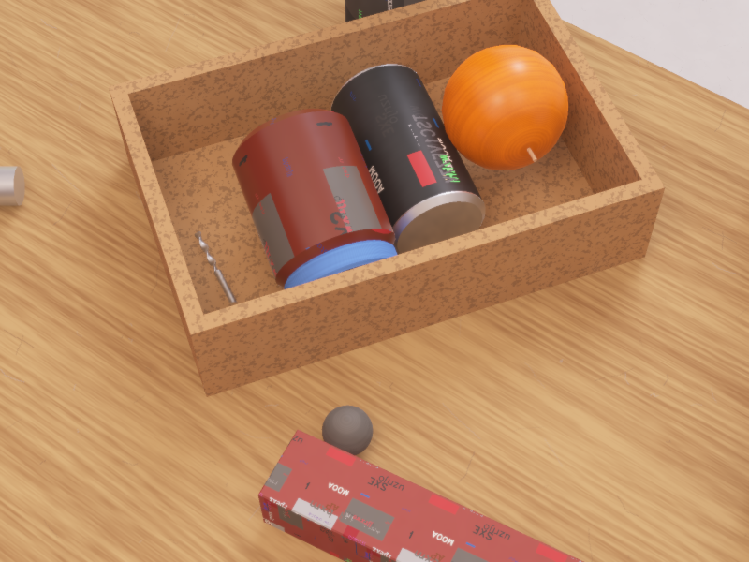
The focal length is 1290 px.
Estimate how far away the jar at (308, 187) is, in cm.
81.1
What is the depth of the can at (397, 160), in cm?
84.0
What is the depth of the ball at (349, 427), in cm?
74.8
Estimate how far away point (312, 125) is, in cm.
78.3
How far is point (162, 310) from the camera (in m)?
0.832
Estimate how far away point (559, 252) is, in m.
0.806
